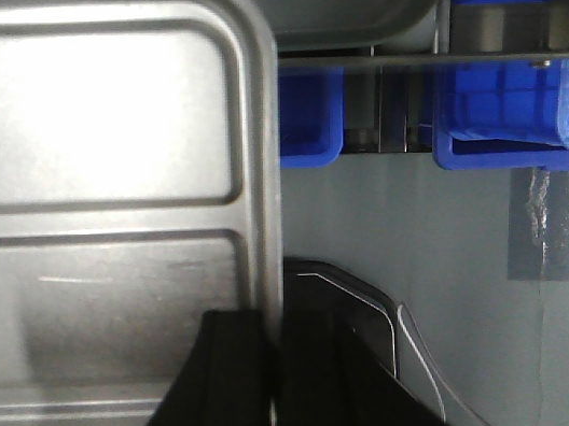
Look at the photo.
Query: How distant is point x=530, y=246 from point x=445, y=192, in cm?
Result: 20.4 centimeters.
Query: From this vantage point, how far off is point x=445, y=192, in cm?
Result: 96.1 centimeters.
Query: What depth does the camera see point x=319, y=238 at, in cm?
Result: 98.3 centimeters.
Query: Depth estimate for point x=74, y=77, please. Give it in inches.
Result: 4.6 inches.
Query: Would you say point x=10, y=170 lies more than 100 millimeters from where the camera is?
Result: Yep.
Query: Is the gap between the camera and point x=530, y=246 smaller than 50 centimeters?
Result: Nope.
